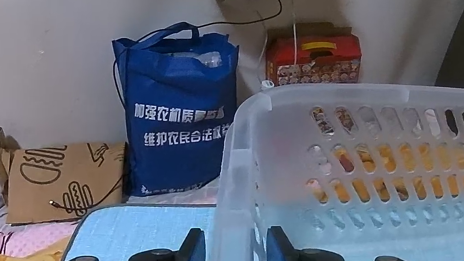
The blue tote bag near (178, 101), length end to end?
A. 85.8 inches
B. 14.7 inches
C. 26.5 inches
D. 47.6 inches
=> B
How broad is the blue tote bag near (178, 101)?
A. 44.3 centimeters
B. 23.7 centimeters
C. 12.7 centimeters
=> B
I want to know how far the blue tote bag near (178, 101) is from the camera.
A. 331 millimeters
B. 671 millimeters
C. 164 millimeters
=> B
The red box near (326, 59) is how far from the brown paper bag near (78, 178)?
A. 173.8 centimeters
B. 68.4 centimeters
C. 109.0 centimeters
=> B
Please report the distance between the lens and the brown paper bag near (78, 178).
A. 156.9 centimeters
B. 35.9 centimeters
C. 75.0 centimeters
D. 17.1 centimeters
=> C
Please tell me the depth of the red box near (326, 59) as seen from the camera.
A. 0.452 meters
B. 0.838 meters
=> B
